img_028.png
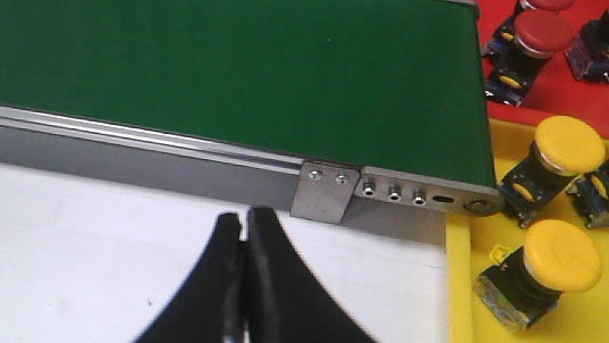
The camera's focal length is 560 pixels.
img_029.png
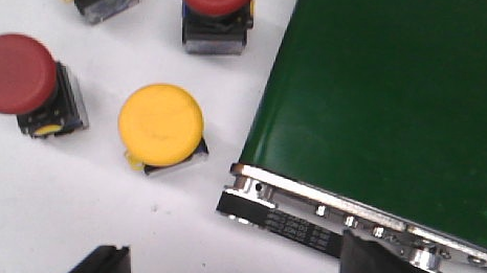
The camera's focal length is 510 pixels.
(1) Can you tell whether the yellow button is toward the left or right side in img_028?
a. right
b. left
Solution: a
